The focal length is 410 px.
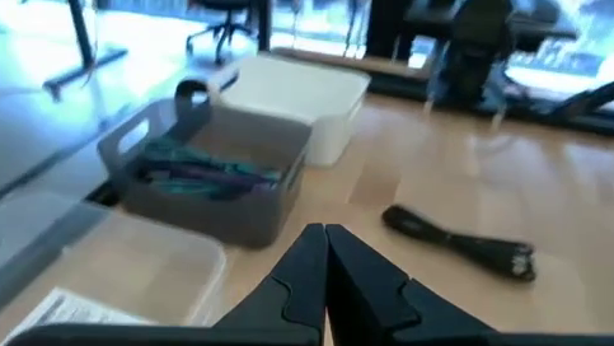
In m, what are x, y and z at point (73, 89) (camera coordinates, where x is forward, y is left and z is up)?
(2.645, 1.580, 0.562)

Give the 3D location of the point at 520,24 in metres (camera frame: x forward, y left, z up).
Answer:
(0.899, -0.447, 0.312)

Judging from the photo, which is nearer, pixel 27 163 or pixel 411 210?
pixel 411 210

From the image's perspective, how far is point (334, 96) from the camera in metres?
0.606

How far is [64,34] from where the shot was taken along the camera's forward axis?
3.491m

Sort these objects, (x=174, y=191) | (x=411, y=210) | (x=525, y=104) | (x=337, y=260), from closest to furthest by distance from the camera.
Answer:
1. (x=337, y=260)
2. (x=174, y=191)
3. (x=411, y=210)
4. (x=525, y=104)

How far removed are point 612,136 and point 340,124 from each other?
1.476 feet

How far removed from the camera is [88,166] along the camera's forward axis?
196.5 centimetres

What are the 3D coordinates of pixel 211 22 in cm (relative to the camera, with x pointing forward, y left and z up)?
(362.3, 86.1, 135.0)

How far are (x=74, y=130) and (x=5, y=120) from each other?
17.54 inches

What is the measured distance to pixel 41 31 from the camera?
3523mm

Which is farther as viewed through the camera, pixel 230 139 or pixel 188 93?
pixel 188 93

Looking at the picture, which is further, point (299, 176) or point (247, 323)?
point (299, 176)

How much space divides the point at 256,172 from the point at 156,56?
10.268 ft

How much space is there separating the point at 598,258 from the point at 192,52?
10.783 ft

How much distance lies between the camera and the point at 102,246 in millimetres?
387

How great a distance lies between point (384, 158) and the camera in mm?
564

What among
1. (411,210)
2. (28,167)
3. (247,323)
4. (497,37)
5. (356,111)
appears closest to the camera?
(247,323)

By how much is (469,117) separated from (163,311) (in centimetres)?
55.4

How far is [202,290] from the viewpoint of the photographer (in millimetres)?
358

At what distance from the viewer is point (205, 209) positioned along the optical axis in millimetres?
384

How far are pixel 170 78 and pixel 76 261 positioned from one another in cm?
275.2

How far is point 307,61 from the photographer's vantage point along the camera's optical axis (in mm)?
809
